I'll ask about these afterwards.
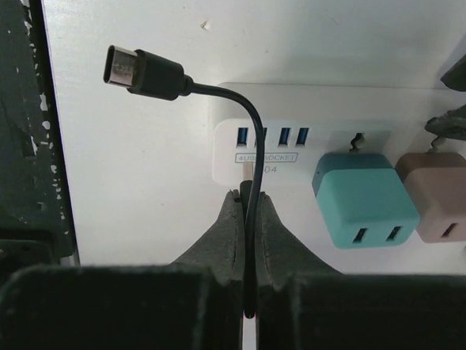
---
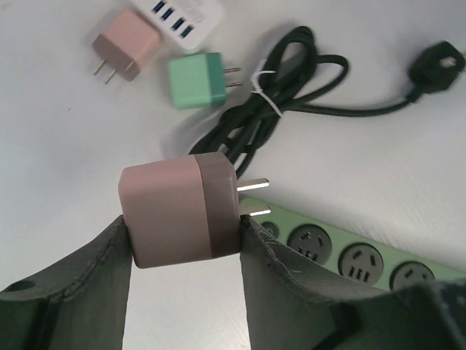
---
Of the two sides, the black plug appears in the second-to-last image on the left.
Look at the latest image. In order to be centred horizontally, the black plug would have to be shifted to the left.
